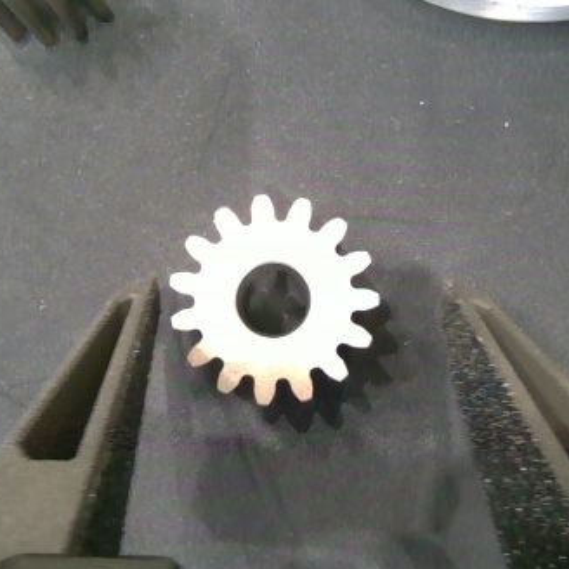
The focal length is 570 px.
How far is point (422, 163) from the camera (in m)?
0.138
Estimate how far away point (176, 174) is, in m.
0.140
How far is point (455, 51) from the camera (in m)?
0.138
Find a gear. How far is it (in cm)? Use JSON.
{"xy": [273, 356], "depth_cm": 11.0}
